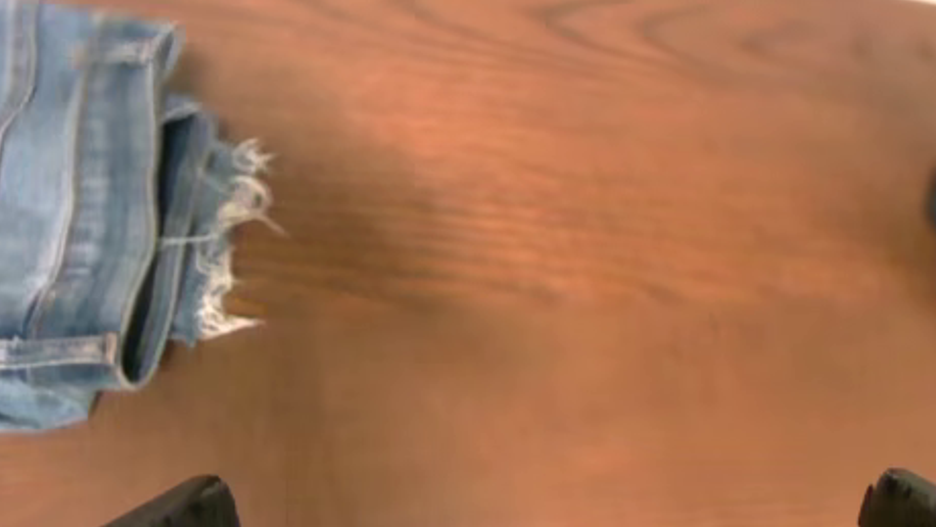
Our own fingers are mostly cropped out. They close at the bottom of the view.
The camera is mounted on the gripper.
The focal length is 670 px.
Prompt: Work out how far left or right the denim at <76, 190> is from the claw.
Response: left 0.226 metres

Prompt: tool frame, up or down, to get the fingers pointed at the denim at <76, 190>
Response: down

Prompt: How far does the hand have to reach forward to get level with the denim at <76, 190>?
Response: around 0.228 metres

